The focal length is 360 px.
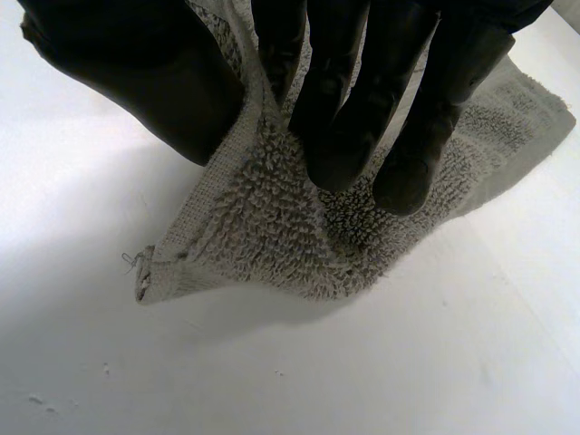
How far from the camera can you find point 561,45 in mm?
514

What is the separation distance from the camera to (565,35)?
533mm
